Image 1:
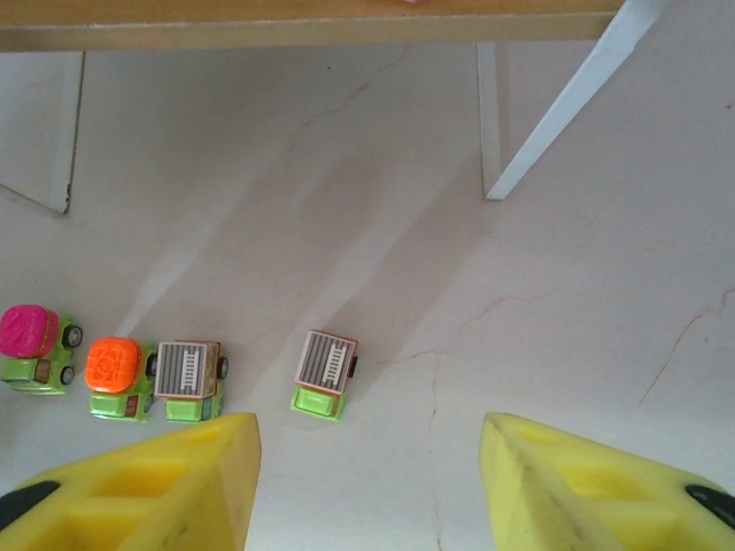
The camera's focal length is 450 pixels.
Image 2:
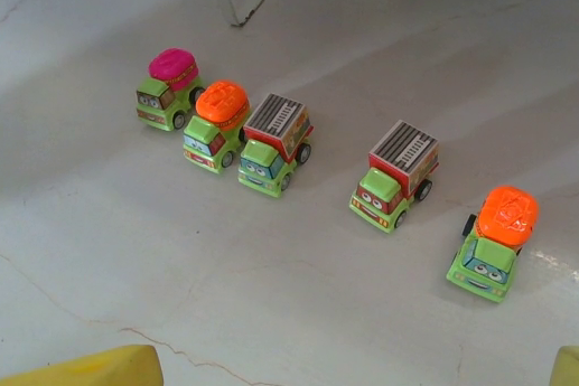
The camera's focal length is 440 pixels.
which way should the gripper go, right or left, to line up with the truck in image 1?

Left

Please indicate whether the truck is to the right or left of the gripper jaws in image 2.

Right

